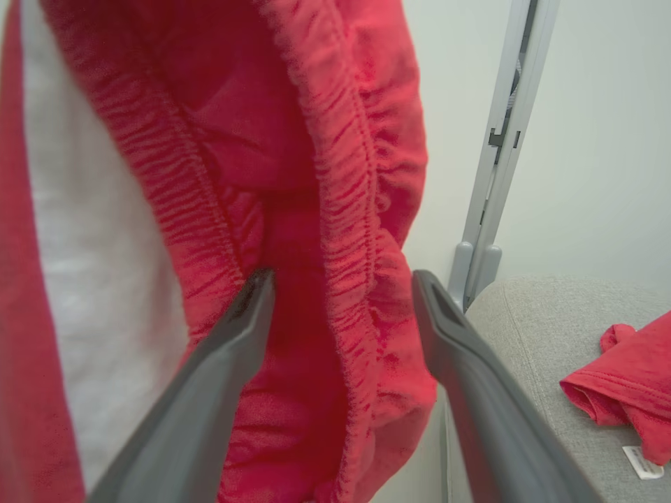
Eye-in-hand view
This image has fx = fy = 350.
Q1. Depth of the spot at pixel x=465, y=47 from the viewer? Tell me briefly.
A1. The spot at pixel x=465, y=47 has a depth from the camera of 0.665 m.

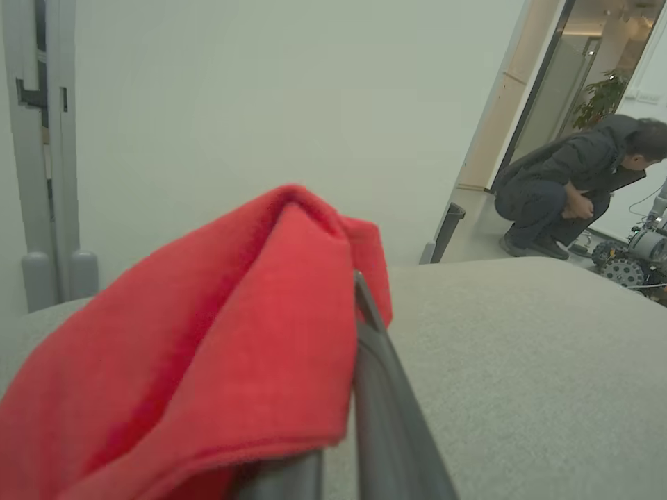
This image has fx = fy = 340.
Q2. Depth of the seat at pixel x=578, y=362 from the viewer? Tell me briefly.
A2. The seat at pixel x=578, y=362 has a depth from the camera of 0.385 m.

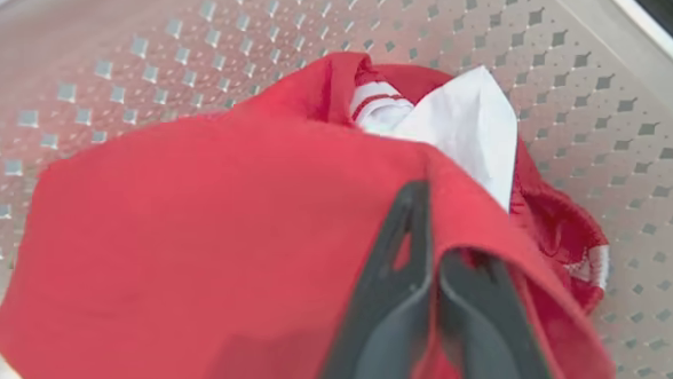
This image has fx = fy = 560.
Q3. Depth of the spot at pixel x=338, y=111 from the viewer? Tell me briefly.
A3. The spot at pixel x=338, y=111 has a depth from the camera of 0.223 m.

